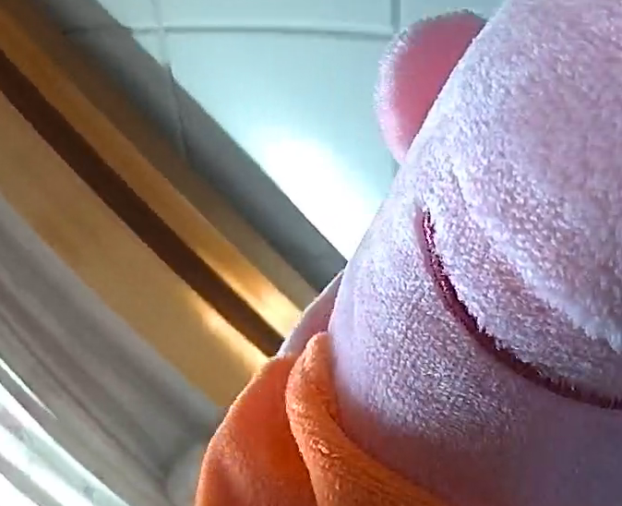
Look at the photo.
Query: Do you think the point at <35, 392> or the point at <582, 501> is closer to the camera?
Result: the point at <582, 501>
Query: How far away from the viewer does the point at <345, 385> sit? (in cm)
Result: 9 cm
Query: Any idea how far the point at <200, 196> is from the point at <67, 242>? (in cm)
Result: 38 cm
Query: At what distance from the camera does the point at <67, 242> appear? (in cm)
Result: 116 cm
Query: camera to the point at <5, 416> distance pls
(in cm)
Result: 145 cm
Query: The point at <544, 395> vs the point at <200, 196>: is the first one farther from the camera?
Result: no
